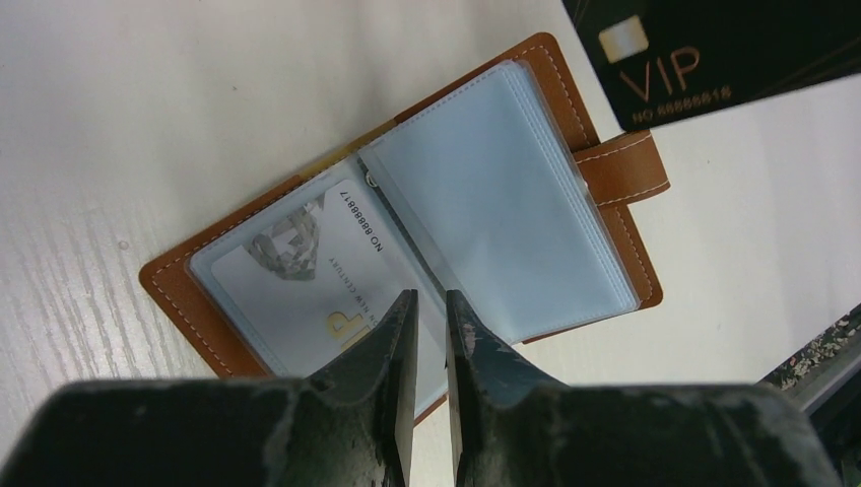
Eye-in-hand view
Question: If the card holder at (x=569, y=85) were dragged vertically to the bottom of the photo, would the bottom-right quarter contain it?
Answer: Yes

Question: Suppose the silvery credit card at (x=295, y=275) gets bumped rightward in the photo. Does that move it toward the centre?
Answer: Yes

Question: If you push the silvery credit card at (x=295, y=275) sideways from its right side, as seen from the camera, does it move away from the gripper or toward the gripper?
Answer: Away from the gripper

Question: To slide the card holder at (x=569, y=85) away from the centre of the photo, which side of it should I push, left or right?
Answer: Left

